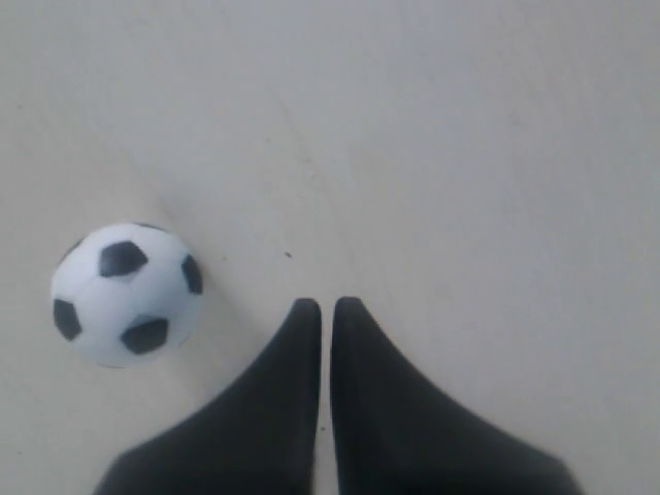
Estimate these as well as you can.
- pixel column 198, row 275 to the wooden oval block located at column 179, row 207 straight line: Not found.
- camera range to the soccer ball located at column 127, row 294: 11.5 cm.
